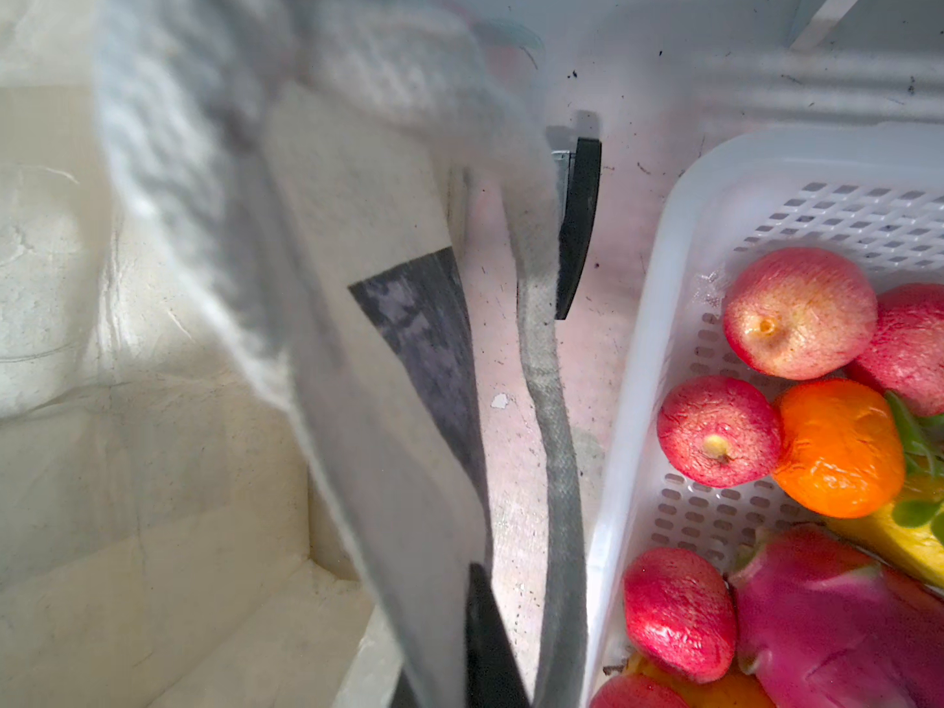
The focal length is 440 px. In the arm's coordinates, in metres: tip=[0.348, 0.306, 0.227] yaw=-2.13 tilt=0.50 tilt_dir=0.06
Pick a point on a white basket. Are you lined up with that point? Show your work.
White basket: pixel (937, 203)
Going straight down, the gripper lands at: (541, 394)
Offset right in the image ~ 0.153 m
Offset up in the image ~ 0.092 m
Image right, in the arm's axes = (cos(yaw), sin(yaw)) = (cos(-2.13), sin(-2.13)) = (-0.531, -0.848)
Image up, in the arm's axes = (-sin(yaw), cos(yaw)) = (0.848, -0.531)
Move = offset right * image right + offset up * image up = 0.153 * (-0.531, -0.848) + 0.092 * (0.848, -0.531) = (-0.003, -0.179) m
Target = tip + move = (0.348, 0.306) + (-0.003, -0.179) = (0.345, 0.127) m
Length of the move = sqrt((-0.003)**2 + (-0.179)**2) = 0.179 m
Lined up (within 0.02 m)? 0.179 >= 0.02, so no
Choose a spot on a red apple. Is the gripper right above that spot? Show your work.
Red apple: pixel (799, 304)
Going straight down, the gripper lands at: (541, 394)
Offset right in the image ~ 0.119 m
Offset up in the image ~ 0.057 m
Image right, in the arm's axes = (cos(yaw), sin(yaw)) = (cos(-2.13), sin(-2.13)) = (-0.531, -0.848)
Image up, in the arm's axes = (-sin(yaw), cos(yaw)) = (0.848, -0.531)
Move = offset right * image right + offset up * image up = 0.119 * (-0.531, -0.848) + 0.057 * (0.848, -0.531) = (-0.015, -0.131) m
Target = tip + move = (0.348, 0.306) + (-0.015, -0.131) = (0.333, 0.175) m
Length of the move = sqrt((-0.015)**2 + (-0.131)**2) = 0.132 m
Lined up (within 0.02 m)? 0.132 >= 0.02, so no
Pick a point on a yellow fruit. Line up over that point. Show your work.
Yellow fruit: pixel (911, 547)
Going straight down, the gripper lands at: (541, 394)
Offset right in the image ~ 0.176 m
Offset up in the image ~ -0.050 m
Image right, in the arm's axes = (cos(yaw), sin(yaw)) = (cos(-2.13), sin(-2.13)) = (-0.531, -0.848)
Image up, in the arm's axes = (-sin(yaw), cos(yaw)) = (0.848, -0.531)
Move = offset right * image right + offset up * image up = 0.176 * (-0.531, -0.848) + (-0.050) * (0.848, -0.531) = (-0.136, -0.123) m
Target = tip + move = (0.348, 0.306) + (-0.136, -0.123) = (0.212, 0.183) m
Length of the move = sqrt((-0.136)**2 + (-0.123)**2) = 0.183 m
Lined up before moving (within 0.02 m)? 0.183 >= 0.02, so no
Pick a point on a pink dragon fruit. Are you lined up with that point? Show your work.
Pink dragon fruit: pixel (846, 638)
Going straight down, the gripper lands at: (541, 394)
Offset right in the image ~ 0.137 m
Offset up in the image ~ -0.077 m
Image right, in the arm's axes = (cos(yaw), sin(yaw)) = (cos(-2.13), sin(-2.13)) = (-0.531, -0.848)
Image up, in the arm's axes = (-sin(yaw), cos(yaw)) = (0.848, -0.531)
Move = offset right * image right + offset up * image up = 0.137 * (-0.531, -0.848) + (-0.077) * (0.848, -0.531) = (-0.138, -0.075) m
Target = tip + move = (0.348, 0.306) + (-0.138, -0.075) = (0.210, 0.231) m
Length of the move = sqrt((-0.138)**2 + (-0.075)**2) = 0.157 m
Lined up (within 0.02 m)? 0.157 >= 0.02, so no
